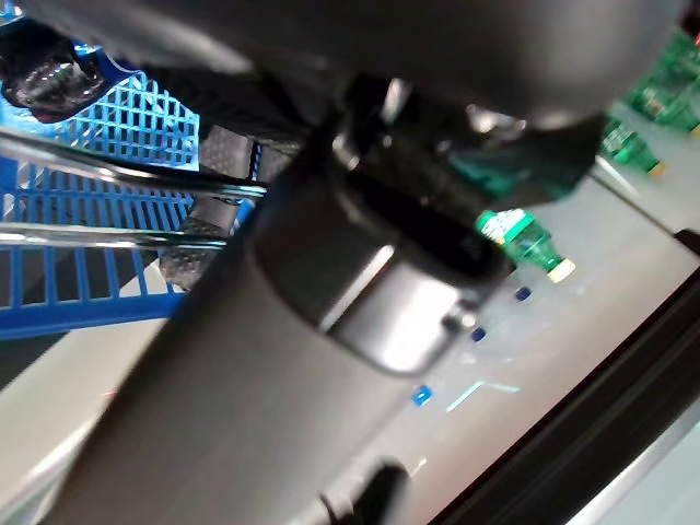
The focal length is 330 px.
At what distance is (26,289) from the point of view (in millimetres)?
558

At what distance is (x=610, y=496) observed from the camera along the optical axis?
321 mm

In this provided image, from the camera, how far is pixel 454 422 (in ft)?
1.839

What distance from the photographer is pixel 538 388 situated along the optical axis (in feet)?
1.762

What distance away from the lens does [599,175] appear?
63.3 cm

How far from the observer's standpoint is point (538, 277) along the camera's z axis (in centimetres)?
60.2

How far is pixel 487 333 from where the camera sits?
0.595 m

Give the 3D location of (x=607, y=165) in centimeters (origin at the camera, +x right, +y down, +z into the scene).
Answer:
(48.5, -22.4, 63.5)

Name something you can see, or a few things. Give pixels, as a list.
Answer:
- blue mesh [96,205]
- handle wires [113,170]

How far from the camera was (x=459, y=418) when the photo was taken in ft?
1.834
